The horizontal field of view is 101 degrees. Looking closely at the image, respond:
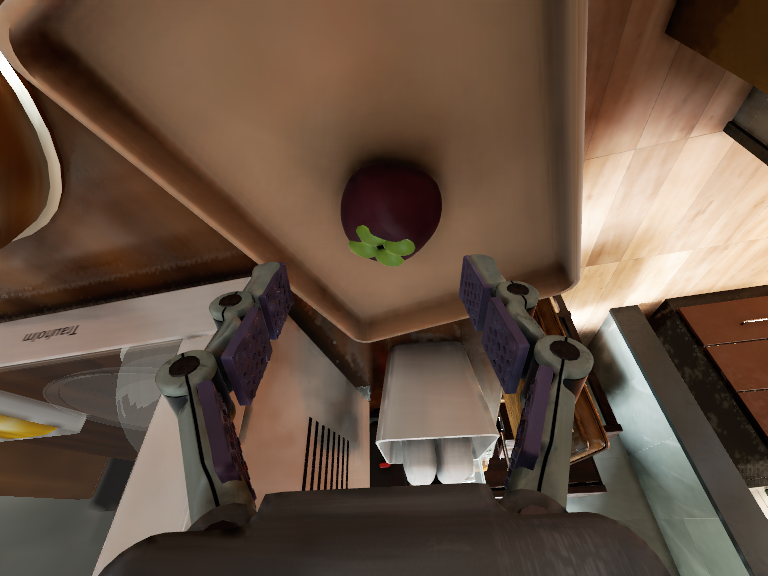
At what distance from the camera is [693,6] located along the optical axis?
2.248 feet

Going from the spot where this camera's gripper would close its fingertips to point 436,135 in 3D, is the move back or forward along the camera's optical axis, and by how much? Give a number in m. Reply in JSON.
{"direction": "forward", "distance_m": 0.031}

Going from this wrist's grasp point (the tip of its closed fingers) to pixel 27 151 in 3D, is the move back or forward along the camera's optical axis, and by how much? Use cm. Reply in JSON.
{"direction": "forward", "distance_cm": 2.4}

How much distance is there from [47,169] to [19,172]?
2.0cm

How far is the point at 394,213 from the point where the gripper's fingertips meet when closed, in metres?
0.041

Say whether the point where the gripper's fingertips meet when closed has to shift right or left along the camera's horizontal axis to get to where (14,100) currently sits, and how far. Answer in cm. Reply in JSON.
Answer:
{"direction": "left", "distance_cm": 17.1}

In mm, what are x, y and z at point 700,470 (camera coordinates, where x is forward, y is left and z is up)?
(1318, -1309, -755)

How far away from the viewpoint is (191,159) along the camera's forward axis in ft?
0.580

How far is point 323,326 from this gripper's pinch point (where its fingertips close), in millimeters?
216

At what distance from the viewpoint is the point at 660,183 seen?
112.4 cm

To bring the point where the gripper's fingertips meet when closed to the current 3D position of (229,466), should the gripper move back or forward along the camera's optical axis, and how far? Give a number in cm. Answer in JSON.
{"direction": "back", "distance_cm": 7.3}

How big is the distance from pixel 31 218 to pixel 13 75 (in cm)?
8.7

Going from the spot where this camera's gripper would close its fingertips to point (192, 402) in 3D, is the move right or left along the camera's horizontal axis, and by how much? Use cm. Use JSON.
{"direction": "left", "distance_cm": 4.4}

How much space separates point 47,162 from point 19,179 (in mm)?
20

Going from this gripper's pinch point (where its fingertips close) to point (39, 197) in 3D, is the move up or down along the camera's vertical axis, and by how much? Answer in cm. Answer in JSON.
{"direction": "up", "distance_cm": 5.5}

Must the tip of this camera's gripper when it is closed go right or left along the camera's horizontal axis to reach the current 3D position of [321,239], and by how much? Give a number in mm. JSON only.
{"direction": "left", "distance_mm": 42}

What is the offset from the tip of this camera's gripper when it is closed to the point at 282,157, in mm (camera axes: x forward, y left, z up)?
(39, 53, 75)

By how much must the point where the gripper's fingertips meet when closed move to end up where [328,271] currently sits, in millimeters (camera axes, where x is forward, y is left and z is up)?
(120, 42, 15)

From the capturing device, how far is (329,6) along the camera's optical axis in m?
0.127

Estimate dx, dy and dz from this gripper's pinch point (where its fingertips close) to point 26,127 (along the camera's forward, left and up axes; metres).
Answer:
(0.019, 0.175, 0.082)
